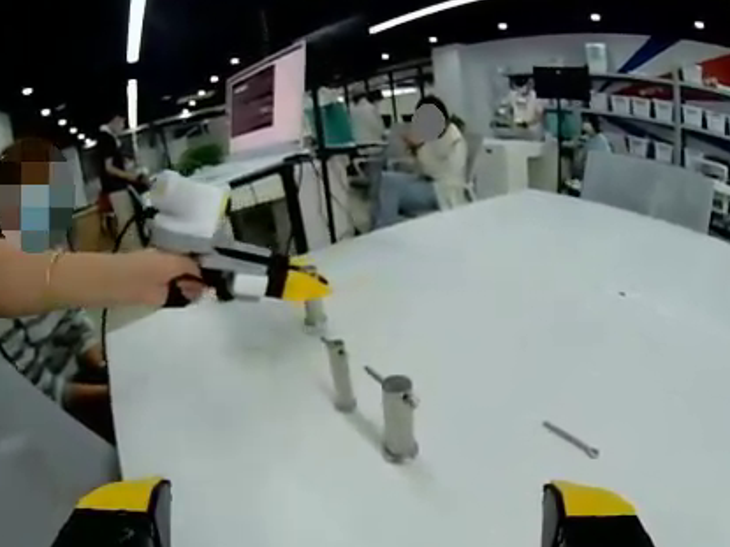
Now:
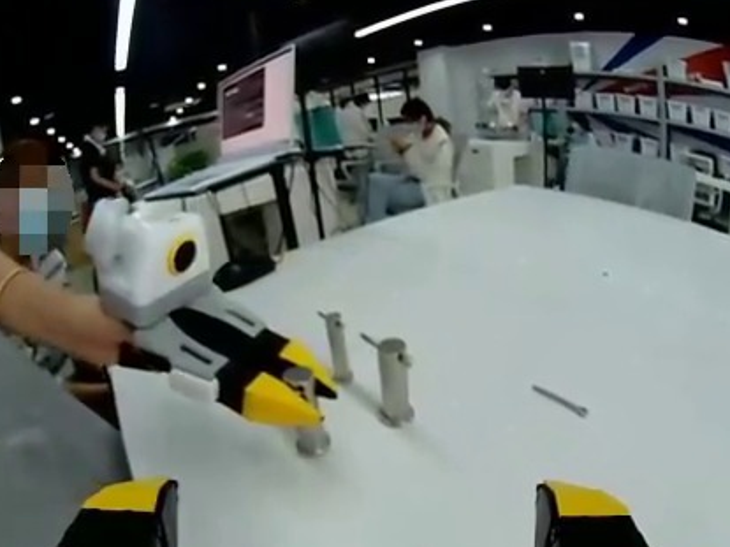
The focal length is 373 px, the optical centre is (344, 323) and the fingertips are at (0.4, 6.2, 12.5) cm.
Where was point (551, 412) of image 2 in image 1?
[560, 450]
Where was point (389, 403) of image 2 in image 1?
[393, 439]
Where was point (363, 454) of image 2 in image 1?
[364, 489]
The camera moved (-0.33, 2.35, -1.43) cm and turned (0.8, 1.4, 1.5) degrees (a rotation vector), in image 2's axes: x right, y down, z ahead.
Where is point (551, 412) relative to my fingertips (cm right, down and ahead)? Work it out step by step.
Same point in image 1: (560, 450)
Lens distortion: too large to triangulate
Depth by eye ~ 24.8 cm
Right of the camera ~ 15.8 cm
Down from the camera ~ 6.8 cm
Offset = (right, down, depth) - fingertips = (15.8, 6.8, 24.8) - (0.4, 6.2, 12.5) = (15.4, 0.6, 12.3) cm
If I closed now, would that point be between the fingertips? no
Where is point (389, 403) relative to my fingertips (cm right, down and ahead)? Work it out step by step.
Same point in image 1: (393, 439)
Lens distortion: small
With the camera's turn undone = (393, 439) rotated by (-0.8, -1.4, -1.5) degrees = (387, 443)
Shift in y = 443 - 403 = 40 px
Pixels from centre = 443 - 323 = 120 px
Depth = (focal length * move down - pixels from centre * move ahead) / shift = (373 * 2.35 - 120 * (-1.43)) / 40 = (876.55 - (-171.6)) / 40 = 1048.15 / 40 = 26.2 cm
Right of the camera ~ 3.3 cm
Down from the camera ~ 5.8 cm
Offset = (right, down, depth) - fingertips = (3.3, 5.8, 26.2) - (0.4, 6.2, 12.5) = (2.9, -0.4, 13.7) cm
If I closed now, would that point be between the fingertips? no
